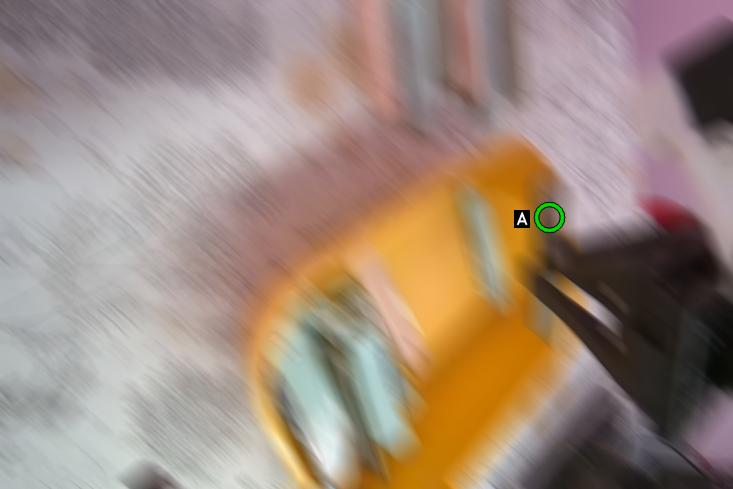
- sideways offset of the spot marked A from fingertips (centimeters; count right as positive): 9.5
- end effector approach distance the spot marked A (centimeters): 15.7
